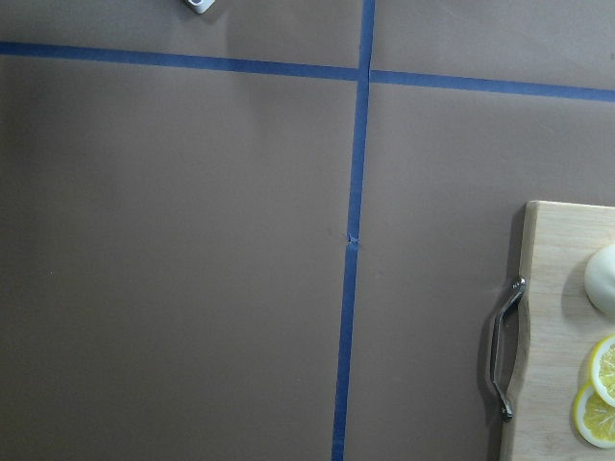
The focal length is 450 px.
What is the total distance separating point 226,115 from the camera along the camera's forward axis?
0.355 meters

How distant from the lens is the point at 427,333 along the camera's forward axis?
1.206ft

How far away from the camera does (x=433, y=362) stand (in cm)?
36.8

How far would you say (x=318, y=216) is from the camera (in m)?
0.361

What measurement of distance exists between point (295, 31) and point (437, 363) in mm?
293

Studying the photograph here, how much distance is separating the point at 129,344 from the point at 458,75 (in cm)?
34.3

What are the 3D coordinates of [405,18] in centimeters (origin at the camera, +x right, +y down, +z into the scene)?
(7.9, -17.3, 35.9)

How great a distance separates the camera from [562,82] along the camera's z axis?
366mm

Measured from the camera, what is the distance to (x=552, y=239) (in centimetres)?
35.3

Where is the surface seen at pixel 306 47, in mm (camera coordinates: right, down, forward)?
(-2, -148, 357)

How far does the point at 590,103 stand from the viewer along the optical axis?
0.368m

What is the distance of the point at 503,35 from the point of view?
1.191 ft

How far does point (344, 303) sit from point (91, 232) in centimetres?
20.9

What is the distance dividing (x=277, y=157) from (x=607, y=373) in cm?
31.4

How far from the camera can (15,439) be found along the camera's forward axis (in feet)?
1.166

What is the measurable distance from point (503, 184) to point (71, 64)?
35.8cm

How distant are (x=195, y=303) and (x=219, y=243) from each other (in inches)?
2.06

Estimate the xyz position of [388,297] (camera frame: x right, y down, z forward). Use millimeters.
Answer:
(66, 52, 365)
